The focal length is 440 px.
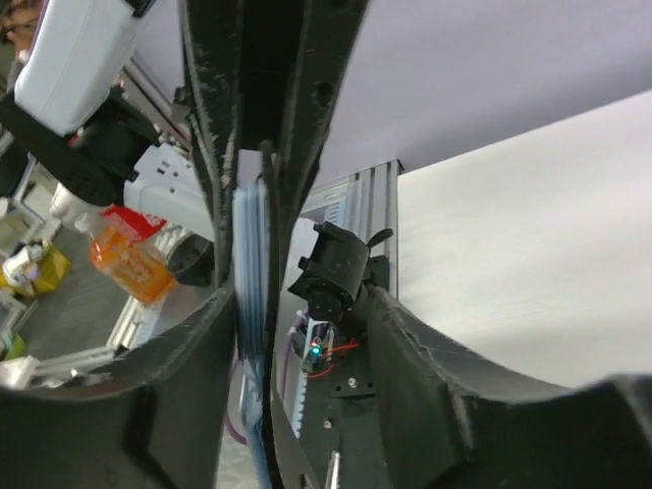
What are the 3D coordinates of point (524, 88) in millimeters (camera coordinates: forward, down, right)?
(637, -222, 281)

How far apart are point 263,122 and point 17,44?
603 mm

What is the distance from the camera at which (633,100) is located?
1.909 ft

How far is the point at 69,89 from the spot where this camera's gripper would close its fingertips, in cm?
30.4

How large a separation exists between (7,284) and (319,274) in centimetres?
374.5

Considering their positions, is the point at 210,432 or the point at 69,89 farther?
the point at 69,89

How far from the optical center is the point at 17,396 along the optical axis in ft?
0.130

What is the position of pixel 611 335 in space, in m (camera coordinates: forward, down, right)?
(0.414, 0.084, 0.262)

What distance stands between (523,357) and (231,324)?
39.2 centimetres

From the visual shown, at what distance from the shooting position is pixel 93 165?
1.300 feet

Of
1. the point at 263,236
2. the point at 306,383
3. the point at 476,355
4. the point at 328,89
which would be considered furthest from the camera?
the point at 306,383

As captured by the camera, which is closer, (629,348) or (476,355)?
(476,355)

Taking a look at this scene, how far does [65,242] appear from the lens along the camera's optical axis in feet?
12.059

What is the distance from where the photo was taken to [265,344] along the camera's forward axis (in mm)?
131

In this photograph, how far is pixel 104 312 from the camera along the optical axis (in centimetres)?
254.5

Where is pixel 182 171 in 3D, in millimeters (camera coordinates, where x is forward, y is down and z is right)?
(430, -72, -142)

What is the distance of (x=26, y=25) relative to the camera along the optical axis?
55.9 centimetres

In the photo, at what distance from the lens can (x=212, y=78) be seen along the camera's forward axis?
157mm

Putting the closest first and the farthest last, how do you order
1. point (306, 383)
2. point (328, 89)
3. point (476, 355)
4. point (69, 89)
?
point (476, 355) < point (328, 89) < point (69, 89) < point (306, 383)

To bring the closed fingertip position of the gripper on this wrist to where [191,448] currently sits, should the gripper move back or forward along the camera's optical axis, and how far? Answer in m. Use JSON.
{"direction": "back", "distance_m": 0.063}

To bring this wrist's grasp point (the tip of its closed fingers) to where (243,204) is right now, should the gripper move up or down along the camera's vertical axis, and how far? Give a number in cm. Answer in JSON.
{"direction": "up", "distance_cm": 3.0}

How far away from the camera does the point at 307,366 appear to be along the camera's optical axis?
0.541m

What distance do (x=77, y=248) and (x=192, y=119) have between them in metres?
3.770

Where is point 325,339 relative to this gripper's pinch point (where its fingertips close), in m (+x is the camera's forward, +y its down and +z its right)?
(0.417, 0.105, 0.007)

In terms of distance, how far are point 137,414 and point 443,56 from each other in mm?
652

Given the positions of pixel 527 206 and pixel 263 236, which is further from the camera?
pixel 527 206

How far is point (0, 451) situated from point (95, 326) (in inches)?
111.23
